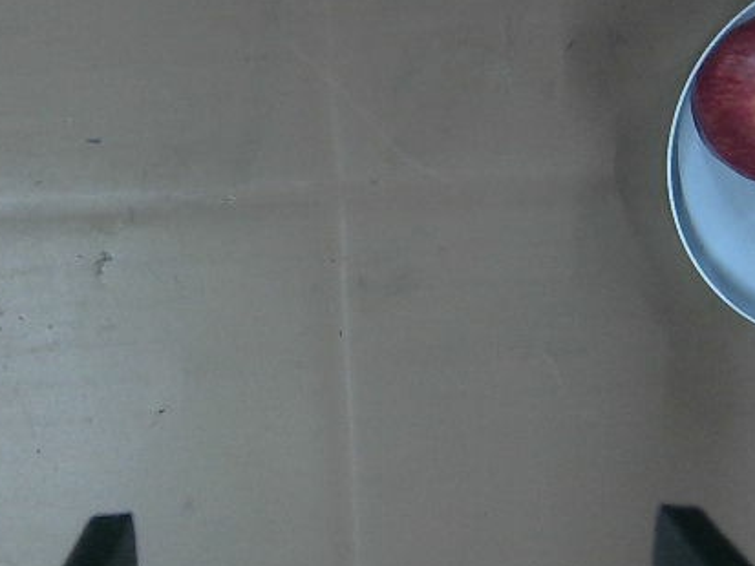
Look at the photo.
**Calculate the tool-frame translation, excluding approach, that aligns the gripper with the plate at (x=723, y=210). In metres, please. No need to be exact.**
Right 0.18 m; up 0.04 m

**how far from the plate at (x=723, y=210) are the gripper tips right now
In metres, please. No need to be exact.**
Approx. 0.33 m

